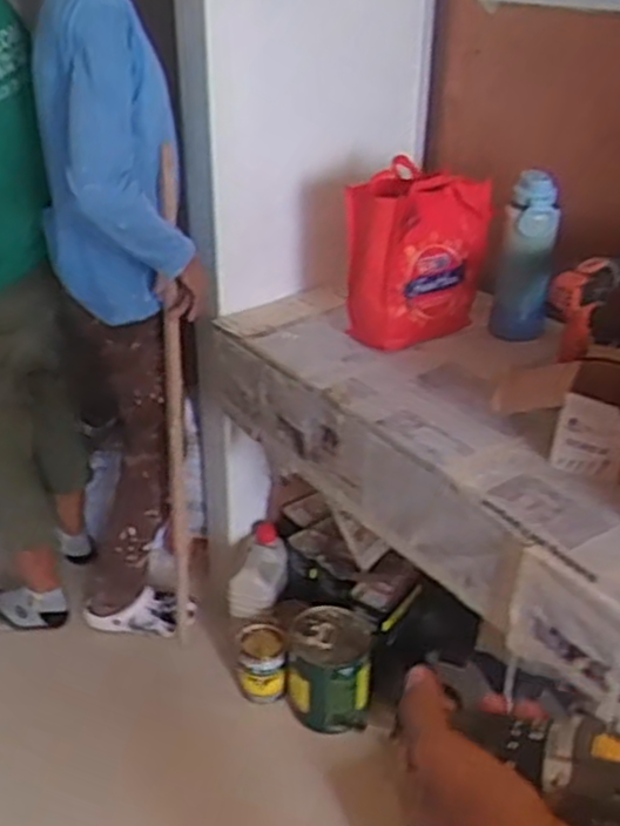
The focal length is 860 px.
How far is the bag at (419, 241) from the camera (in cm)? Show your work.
Opposite edges: (404, 155), (404, 349)
Actual size ≈ 33.0 cm
Size in pixels = 349 - 155 = 194 px
Depth = focal length · actual size / size in pixels = 860 · 33.0 / 194 = 146.3 cm
